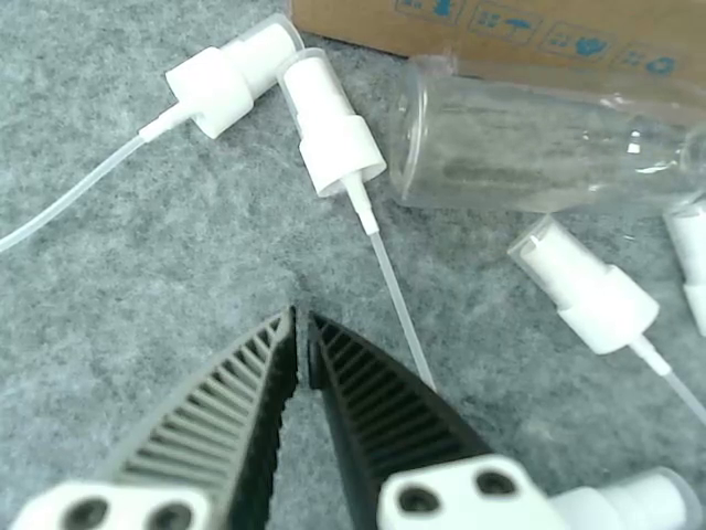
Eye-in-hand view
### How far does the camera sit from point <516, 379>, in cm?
14.4 centimeters from the camera.

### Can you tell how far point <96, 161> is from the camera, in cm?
About 15.6 centimeters from the camera.

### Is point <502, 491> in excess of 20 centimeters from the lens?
Nope

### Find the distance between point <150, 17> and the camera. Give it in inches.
Its depth is about 6.5 inches.

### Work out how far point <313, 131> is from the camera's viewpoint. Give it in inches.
It's roughly 5.4 inches from the lens.

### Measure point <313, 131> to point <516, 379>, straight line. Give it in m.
Roughly 0.091 meters in a straight line.

